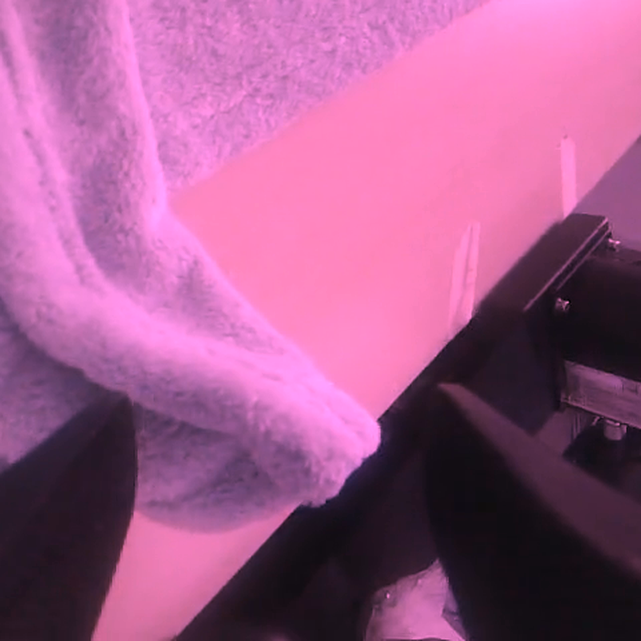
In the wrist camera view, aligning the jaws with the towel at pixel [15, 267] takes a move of 6.5 cm left and 2.1 cm up.
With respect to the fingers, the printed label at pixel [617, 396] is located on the right.
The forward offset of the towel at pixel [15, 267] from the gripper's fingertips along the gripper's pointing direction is 5.0 cm.
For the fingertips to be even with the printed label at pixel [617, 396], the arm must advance 23.3 cm.
